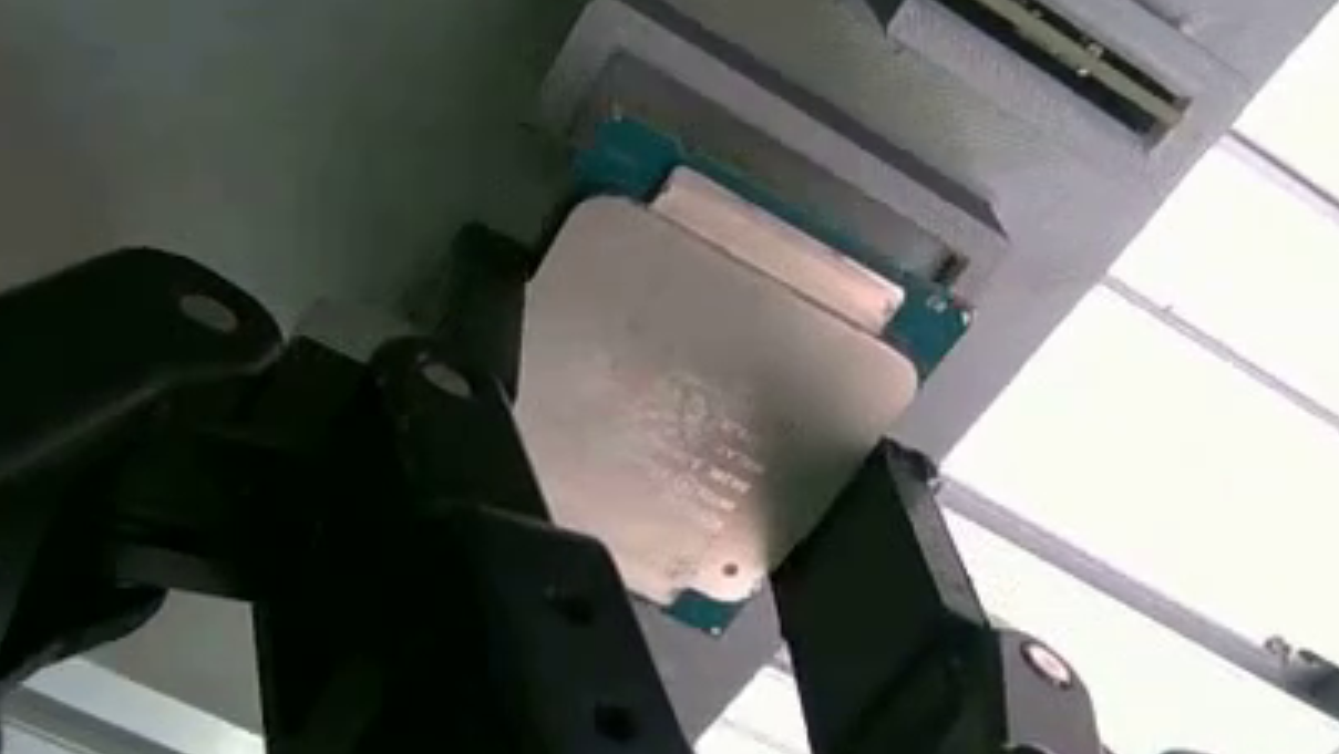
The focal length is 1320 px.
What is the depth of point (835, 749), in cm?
13.2
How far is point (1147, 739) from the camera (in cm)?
22.1
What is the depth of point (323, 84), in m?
0.160
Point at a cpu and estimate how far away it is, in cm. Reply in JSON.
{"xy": [702, 373], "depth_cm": 14.0}
